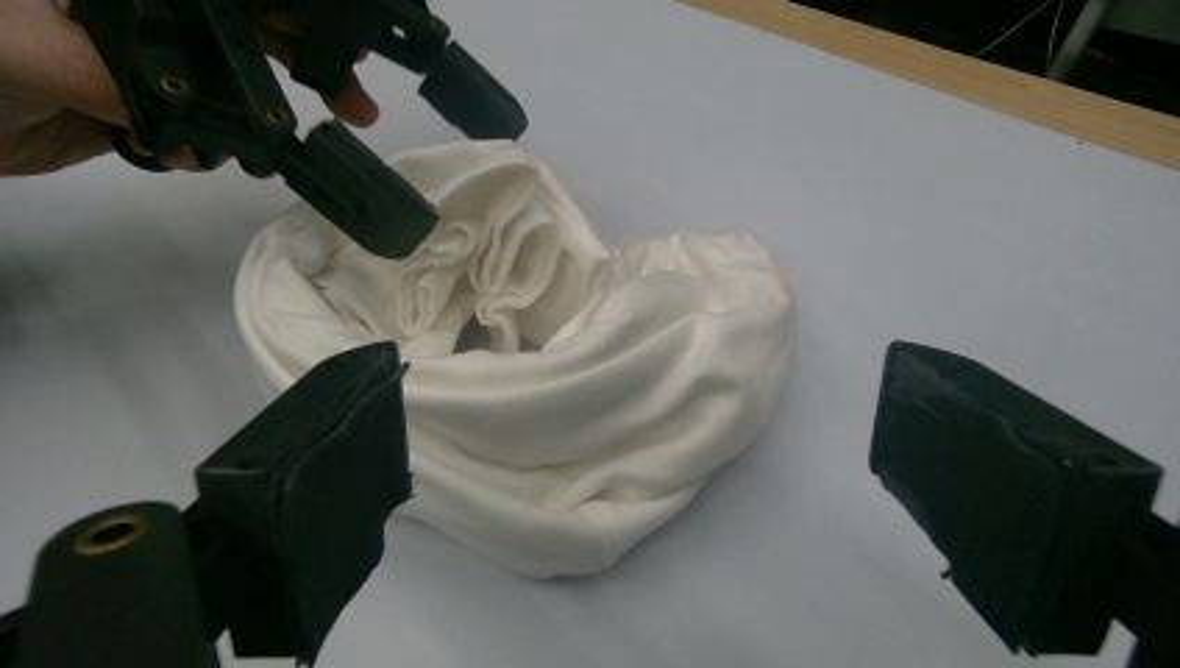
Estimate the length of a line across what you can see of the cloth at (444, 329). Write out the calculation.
Real size ≈ 16.2 cm
Endpoints: (246, 251), (742, 448)
Size in pixels = √((742 − 246)² + (448 − 251)²) = 534 px
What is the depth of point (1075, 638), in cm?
6.6
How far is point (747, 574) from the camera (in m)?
0.178
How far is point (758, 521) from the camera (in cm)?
18.9
